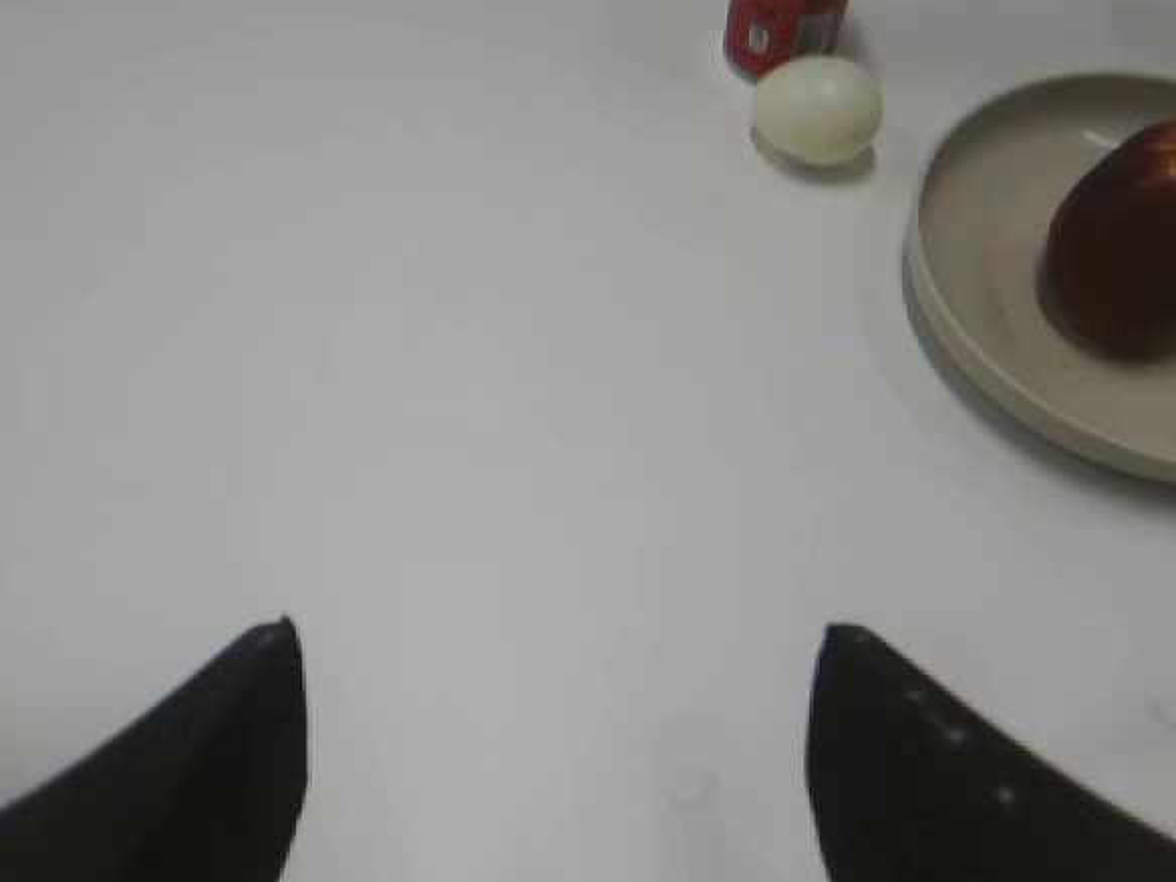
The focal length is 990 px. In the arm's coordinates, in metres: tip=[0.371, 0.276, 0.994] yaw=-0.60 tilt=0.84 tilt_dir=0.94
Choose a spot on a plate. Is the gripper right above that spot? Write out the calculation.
Plate: pixel (985, 284)
Where the gripper would land: (516, 868)
Gap right in the image ≈ 0.199 m
Gap up in the image ≈ 0.235 m
Image right, in the arm's axes = (cos(yaw), sin(yaw)) = (cos(-0.60), sin(-0.60)) = (0.825, -0.565)
Image up, in the arm's axes = (-sin(yaw), cos(yaw)) = (0.565, 0.825)
Move = gap right × image right + gap up × image up = 0.199 × (0.825, -0.565) + 0.235 × (0.565, 0.825) = (0.297, 0.081) m
Target = tip + move = (0.371, 0.276) + (0.297, 0.081) = (0.668, 0.357) m
Distance to move = √(0.297² + 0.081²) = 0.308 m
Lined up (within 0.02 m)? 0.308 ≥ 0.02, so no
